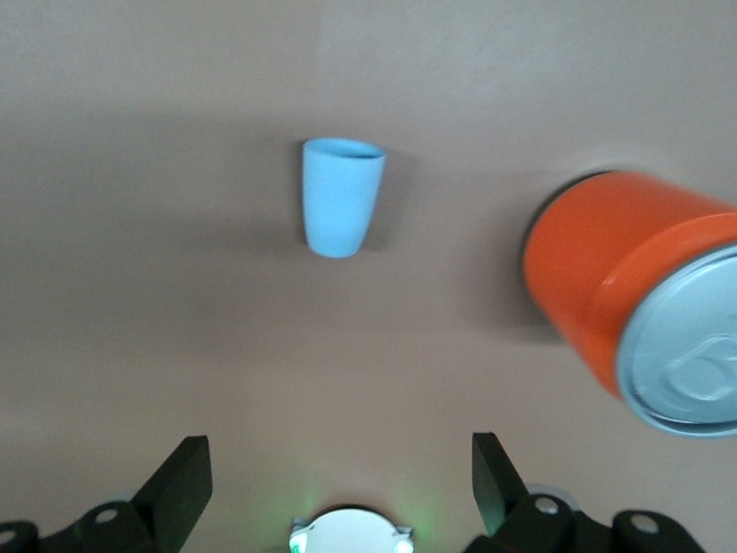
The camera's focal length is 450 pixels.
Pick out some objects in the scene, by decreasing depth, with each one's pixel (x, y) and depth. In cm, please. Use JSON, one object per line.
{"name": "light blue cup", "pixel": [341, 176], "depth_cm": 40.6}
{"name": "orange canister", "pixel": [637, 272], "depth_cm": 31.9}

